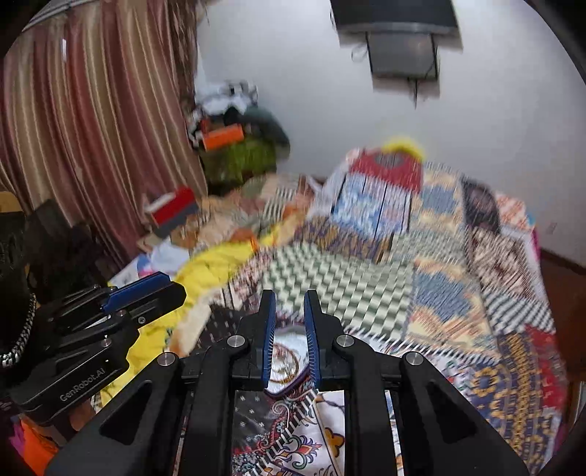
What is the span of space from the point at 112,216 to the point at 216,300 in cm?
145.4

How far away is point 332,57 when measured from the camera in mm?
1051

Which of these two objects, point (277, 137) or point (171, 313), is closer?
point (171, 313)

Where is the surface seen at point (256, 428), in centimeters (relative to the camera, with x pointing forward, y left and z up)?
(20.1, 3.5, -22.4)

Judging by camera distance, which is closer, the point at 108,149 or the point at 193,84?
the point at 108,149

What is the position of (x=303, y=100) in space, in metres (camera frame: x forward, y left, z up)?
(1.363, -0.128, 0.989)

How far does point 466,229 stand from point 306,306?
23.84 inches

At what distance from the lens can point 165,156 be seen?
4.918 ft

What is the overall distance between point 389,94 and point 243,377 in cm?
148.1

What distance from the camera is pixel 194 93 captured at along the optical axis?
1609 millimetres

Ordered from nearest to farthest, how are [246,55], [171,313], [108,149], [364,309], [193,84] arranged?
[364,309] → [171,313] → [108,149] → [246,55] → [193,84]

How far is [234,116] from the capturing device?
1354mm

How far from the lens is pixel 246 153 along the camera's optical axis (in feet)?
4.975

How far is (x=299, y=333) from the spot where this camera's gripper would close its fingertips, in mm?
178

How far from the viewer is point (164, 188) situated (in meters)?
1.609

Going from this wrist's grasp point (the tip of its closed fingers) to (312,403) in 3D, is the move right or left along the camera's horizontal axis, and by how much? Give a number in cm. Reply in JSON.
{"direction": "right", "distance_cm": 3.1}

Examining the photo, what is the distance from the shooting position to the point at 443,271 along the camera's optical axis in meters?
0.361

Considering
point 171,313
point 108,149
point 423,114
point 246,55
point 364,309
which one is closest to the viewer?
point 364,309

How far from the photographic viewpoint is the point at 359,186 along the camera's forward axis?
61.7 centimetres

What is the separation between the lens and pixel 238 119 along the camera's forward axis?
4.509 ft

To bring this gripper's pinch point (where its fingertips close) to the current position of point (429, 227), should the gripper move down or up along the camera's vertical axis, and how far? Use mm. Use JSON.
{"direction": "up", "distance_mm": 74}

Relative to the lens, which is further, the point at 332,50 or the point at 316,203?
the point at 332,50

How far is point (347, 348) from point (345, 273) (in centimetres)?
30.6

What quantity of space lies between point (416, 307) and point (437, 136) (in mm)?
1254

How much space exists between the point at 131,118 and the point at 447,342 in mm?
1998

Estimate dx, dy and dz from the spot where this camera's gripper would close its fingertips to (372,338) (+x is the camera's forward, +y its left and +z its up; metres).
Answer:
(0.130, -0.111, -0.088)

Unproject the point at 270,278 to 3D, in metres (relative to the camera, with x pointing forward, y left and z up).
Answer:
(0.375, 0.025, -0.061)
